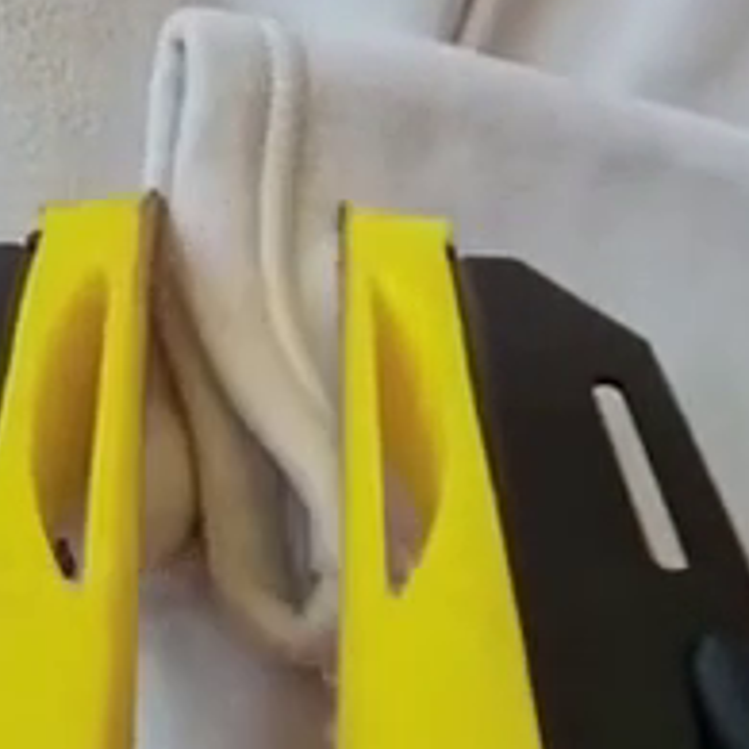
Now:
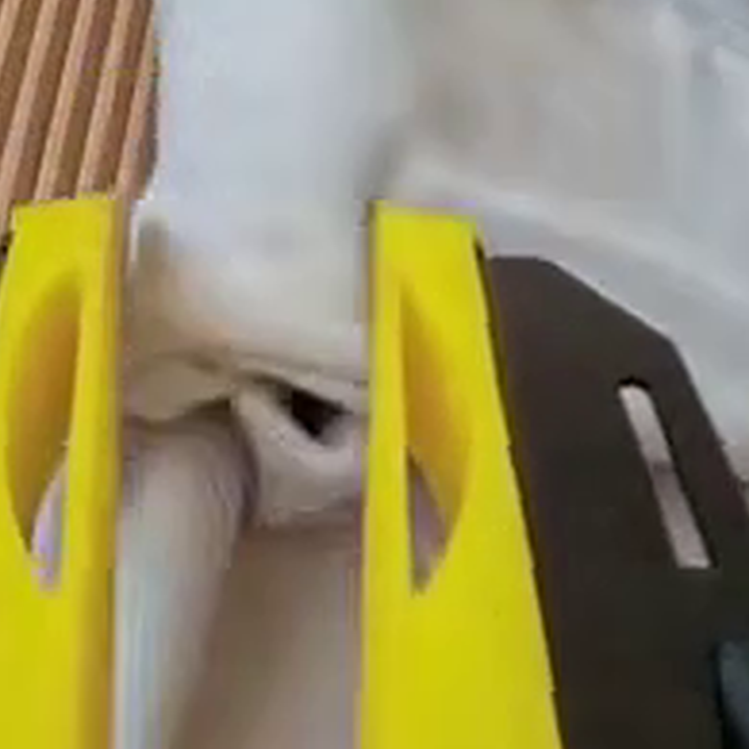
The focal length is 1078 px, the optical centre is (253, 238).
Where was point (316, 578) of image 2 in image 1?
hidden
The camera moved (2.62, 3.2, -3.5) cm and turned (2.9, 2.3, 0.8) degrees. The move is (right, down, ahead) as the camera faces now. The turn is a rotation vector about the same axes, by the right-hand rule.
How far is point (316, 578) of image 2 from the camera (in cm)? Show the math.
Same point in image 1: hidden, so can't triangulate
Estimated depth ≈ 23.6 cm
